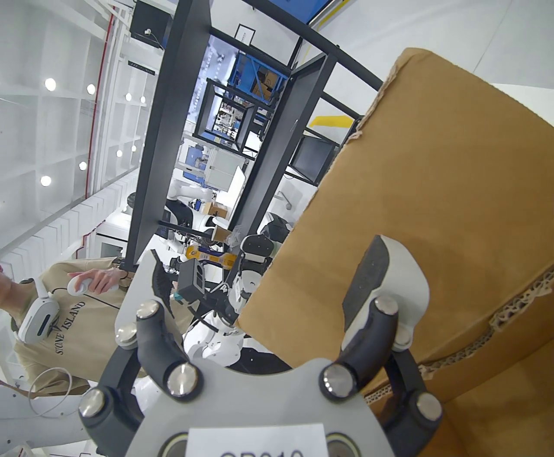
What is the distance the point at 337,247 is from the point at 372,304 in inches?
2.31

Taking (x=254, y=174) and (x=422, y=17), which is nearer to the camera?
(x=254, y=174)

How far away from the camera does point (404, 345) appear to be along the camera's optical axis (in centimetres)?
7.4

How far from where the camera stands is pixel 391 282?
0.251 ft

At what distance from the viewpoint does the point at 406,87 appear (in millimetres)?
93

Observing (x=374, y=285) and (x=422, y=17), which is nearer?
(x=374, y=285)

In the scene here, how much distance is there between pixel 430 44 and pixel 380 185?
172.7 centimetres

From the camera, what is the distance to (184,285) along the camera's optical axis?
0.316 m

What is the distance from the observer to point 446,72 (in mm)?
85

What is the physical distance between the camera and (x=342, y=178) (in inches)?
4.61

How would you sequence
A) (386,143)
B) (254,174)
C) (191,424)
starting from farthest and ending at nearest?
1. (254,174)
2. (386,143)
3. (191,424)

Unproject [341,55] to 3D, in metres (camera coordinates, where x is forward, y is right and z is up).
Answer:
(0.482, 0.186, 0.426)

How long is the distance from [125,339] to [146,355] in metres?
0.016

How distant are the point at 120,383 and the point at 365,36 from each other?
263.8cm

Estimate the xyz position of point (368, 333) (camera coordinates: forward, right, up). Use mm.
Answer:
(68, 34, -35)

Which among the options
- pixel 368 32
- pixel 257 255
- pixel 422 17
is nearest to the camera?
pixel 257 255

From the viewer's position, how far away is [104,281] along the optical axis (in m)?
0.708

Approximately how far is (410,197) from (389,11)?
2.456 meters

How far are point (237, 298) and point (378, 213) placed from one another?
0.953 ft

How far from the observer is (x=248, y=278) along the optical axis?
0.368m

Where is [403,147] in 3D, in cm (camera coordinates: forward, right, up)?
(10.1, 7.0, 4.1)

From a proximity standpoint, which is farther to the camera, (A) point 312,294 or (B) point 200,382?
(A) point 312,294

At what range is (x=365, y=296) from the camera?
8.2 cm
